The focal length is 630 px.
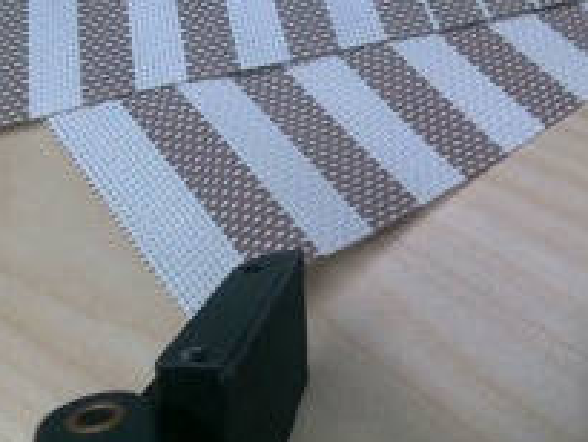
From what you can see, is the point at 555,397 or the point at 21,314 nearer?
the point at 555,397

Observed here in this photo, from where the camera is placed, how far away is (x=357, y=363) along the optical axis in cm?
10.9

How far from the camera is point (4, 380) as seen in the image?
120 millimetres

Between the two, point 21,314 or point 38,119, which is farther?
point 38,119

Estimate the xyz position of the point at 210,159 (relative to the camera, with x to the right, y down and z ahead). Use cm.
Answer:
(-1.6, -1.3, 13.7)

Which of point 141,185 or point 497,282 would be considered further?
point 141,185

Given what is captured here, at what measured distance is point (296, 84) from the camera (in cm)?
14.5

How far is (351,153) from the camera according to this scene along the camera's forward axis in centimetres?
13.2

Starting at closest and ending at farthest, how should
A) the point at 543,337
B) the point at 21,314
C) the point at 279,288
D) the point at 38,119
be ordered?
1. the point at 279,288
2. the point at 543,337
3. the point at 21,314
4. the point at 38,119

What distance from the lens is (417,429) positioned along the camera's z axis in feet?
0.334

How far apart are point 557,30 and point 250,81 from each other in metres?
0.073

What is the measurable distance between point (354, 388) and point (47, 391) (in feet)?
0.175

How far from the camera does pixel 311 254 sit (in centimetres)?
12.1

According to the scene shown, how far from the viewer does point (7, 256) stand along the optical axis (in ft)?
0.437

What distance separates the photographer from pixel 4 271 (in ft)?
0.431

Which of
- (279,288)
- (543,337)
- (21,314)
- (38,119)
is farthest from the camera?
(38,119)

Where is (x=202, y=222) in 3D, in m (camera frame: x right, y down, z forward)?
(-0.017, 0.000, 0.129)

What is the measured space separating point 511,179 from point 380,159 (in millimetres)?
28

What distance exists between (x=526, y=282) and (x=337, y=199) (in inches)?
1.61

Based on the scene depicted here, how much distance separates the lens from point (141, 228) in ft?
0.430

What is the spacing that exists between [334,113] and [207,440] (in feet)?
0.289

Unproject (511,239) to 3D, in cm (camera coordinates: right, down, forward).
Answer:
(4.2, 0.4, 11.6)
